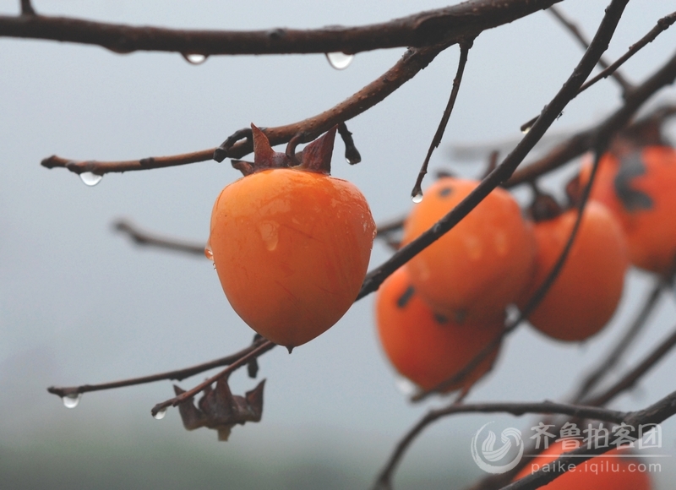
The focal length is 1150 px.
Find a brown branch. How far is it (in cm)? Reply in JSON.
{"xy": [160, 375], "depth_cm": 41.7}
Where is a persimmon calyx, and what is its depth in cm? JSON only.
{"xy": [282, 160], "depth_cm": 38.7}
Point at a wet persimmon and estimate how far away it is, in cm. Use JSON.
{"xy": [291, 243], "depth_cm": 36.8}
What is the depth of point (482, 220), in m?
0.60
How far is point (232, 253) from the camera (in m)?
0.37
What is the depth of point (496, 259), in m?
0.60
